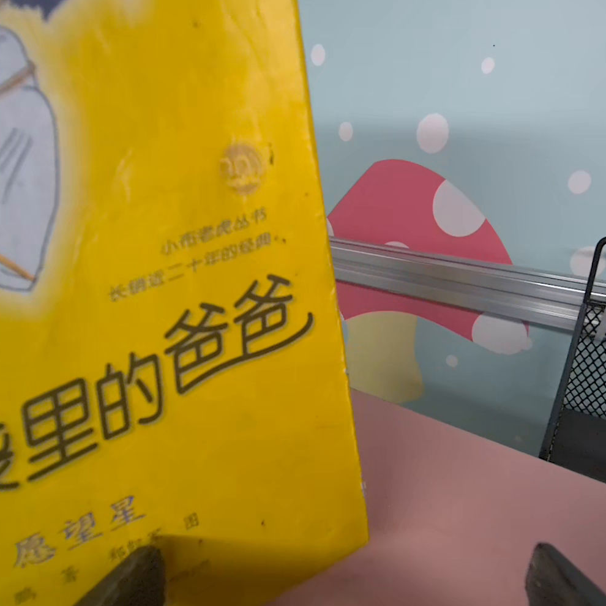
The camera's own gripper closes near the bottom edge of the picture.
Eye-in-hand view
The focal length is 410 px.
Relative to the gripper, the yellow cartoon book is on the left.
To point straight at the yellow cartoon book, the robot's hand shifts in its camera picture up.
